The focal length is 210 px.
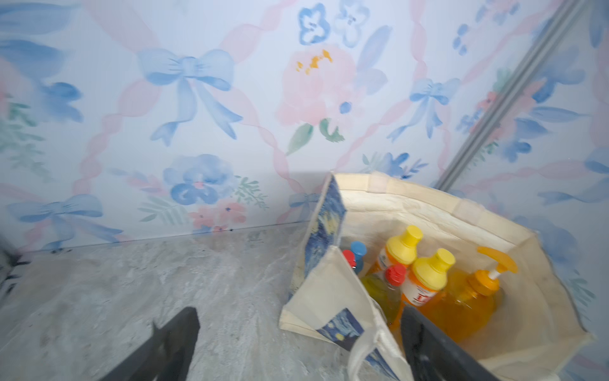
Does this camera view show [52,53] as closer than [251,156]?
Yes

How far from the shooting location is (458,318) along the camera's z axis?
1.216 feet

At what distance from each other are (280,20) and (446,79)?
17.17 inches

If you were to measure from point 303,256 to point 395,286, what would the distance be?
0.670 feet

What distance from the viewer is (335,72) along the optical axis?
44.2 cm

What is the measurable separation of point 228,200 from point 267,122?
21.9 cm

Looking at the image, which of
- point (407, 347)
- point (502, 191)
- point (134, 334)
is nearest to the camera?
point (407, 347)

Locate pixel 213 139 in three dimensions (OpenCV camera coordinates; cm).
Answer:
(-18.2, -10.7, 44.8)

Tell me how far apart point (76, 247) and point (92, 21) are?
45.8 cm

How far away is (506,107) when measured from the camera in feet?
1.997

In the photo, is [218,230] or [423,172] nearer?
[218,230]

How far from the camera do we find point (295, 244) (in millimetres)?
594

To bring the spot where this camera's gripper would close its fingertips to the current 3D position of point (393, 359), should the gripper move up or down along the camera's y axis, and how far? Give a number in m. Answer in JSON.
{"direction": "down", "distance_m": 0.099}

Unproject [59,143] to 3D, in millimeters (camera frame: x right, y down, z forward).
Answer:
(-417, -83, 368)

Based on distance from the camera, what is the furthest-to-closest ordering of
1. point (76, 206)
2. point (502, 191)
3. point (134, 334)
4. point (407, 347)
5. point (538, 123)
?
point (502, 191) > point (538, 123) > point (76, 206) > point (134, 334) > point (407, 347)

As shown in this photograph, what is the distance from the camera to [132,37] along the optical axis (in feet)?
1.043

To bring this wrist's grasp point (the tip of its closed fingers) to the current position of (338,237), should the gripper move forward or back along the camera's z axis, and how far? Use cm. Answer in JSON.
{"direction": "forward", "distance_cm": 19.6}

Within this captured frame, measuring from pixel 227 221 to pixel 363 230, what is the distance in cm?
36.9

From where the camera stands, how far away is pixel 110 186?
1.444ft

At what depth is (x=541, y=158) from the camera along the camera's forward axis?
1.822 ft

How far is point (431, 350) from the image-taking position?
7.3 centimetres

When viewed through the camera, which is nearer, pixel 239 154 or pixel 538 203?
pixel 239 154

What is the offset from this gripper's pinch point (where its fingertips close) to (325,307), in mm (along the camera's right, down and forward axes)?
(39, 110, 228)

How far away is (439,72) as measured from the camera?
51.5 cm

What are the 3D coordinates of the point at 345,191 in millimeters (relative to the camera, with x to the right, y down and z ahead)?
(76, -3, 355)

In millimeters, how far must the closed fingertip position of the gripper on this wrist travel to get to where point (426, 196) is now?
351

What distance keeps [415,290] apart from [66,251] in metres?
0.728
